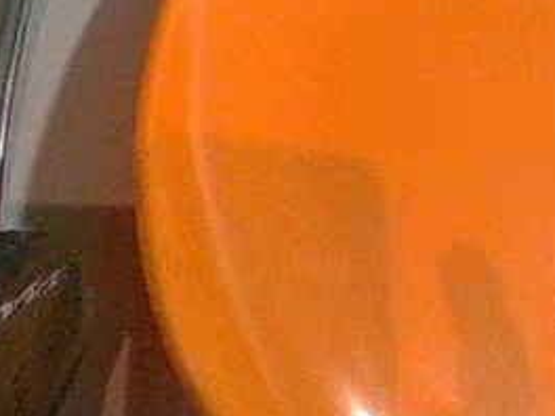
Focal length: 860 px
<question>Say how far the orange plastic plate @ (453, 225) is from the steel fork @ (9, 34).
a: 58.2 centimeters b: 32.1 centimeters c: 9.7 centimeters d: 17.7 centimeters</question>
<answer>c</answer>
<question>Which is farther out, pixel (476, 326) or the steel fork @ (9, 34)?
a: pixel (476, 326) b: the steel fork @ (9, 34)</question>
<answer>a</answer>
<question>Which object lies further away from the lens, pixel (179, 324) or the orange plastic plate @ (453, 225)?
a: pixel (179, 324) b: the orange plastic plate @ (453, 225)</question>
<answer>b</answer>
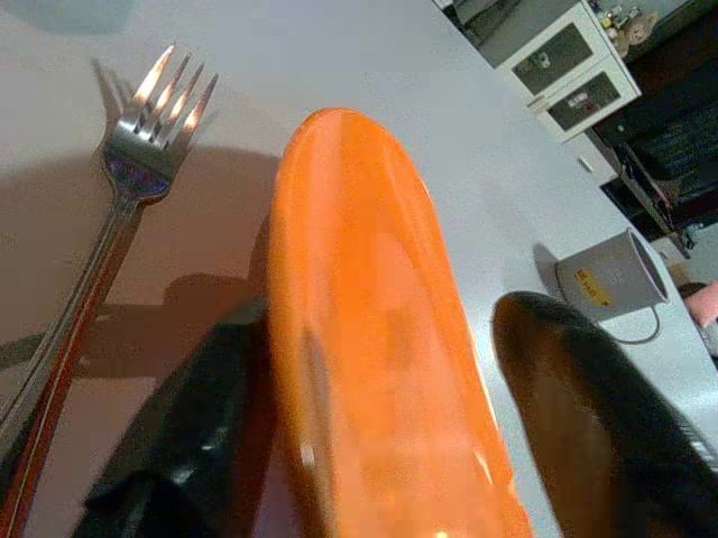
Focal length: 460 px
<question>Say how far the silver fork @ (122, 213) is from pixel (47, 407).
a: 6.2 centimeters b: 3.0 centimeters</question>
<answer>a</answer>
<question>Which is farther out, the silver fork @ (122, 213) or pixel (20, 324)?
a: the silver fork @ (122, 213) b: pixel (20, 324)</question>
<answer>a</answer>
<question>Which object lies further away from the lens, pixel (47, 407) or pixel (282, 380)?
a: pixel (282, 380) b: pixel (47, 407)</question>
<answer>b</answer>
